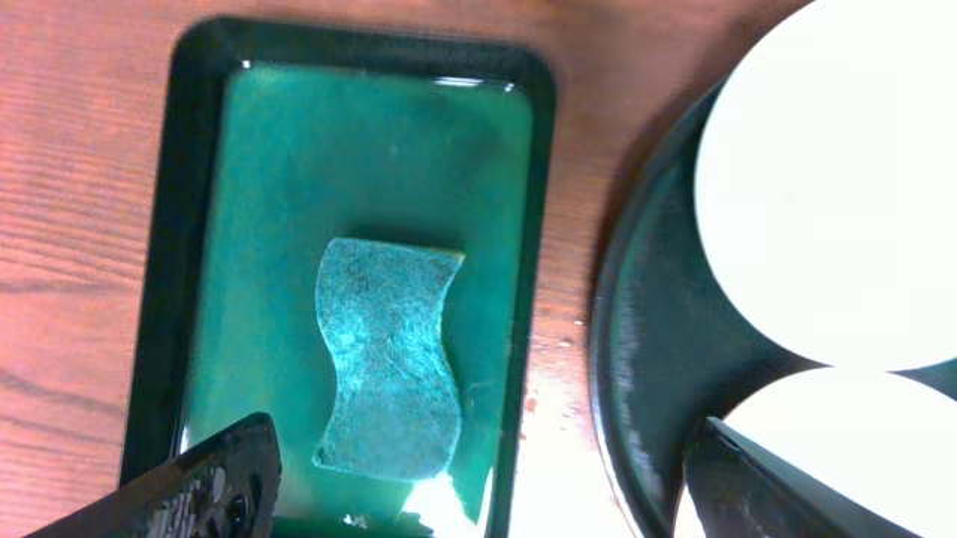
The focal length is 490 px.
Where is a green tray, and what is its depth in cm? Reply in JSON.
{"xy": [347, 133], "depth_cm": 27.1}
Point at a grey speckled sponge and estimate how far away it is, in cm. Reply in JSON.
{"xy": [391, 438], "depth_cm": 23.9}
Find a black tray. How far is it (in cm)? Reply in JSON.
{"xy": [682, 359], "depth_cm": 26.3}
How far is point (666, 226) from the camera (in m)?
0.264
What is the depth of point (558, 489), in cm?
26.7
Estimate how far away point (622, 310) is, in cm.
26.2
